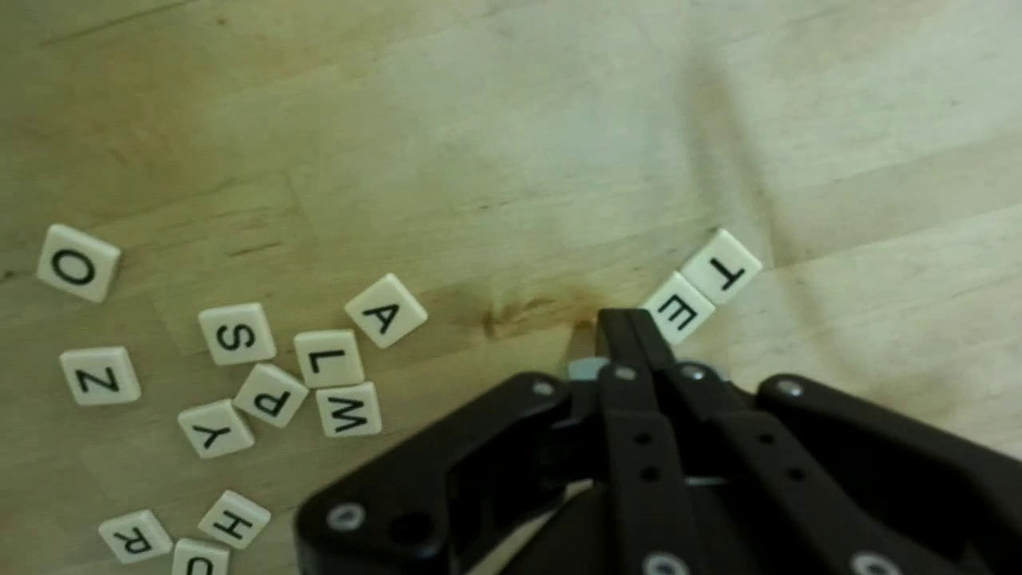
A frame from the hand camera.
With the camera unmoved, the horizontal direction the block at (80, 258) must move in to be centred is right.
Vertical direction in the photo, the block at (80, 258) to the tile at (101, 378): down.
